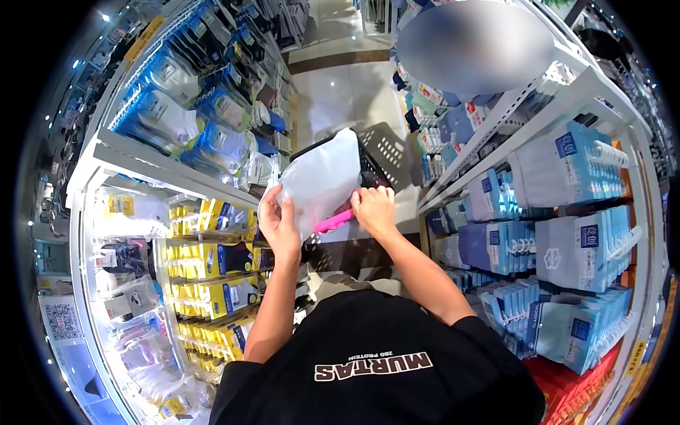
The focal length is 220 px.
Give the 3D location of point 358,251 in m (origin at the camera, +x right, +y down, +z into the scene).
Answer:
(0.032, 0.183, 1.637)

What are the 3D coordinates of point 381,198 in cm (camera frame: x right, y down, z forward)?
(6.6, -6.8, 52.5)

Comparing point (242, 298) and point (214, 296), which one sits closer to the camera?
point (214, 296)

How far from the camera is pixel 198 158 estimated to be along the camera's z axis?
0.549 m

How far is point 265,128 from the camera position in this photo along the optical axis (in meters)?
0.954

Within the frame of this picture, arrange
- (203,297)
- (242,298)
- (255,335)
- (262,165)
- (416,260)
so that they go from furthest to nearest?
(262,165) → (242,298) → (203,297) → (416,260) → (255,335)

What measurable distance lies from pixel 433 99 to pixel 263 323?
3.346 feet

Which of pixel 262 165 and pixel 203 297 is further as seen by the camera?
pixel 262 165

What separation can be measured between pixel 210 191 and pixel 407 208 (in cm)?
131.4

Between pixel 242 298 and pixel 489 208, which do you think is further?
pixel 242 298

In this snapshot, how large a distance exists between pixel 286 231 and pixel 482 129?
552mm

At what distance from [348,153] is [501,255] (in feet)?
1.576

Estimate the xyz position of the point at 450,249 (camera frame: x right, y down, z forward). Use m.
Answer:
(0.401, 0.094, 0.833)

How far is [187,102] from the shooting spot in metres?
0.461

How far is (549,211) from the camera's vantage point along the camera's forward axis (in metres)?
0.447

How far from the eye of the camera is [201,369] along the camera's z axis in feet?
1.590

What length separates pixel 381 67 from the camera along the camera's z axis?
1728 mm

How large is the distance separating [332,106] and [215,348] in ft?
6.675

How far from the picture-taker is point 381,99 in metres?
1.758

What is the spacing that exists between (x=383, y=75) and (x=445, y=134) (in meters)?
1.406

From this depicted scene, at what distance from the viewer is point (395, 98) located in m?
1.669

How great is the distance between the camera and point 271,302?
360 millimetres

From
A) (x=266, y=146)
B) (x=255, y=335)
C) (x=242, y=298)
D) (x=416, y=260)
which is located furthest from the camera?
(x=266, y=146)
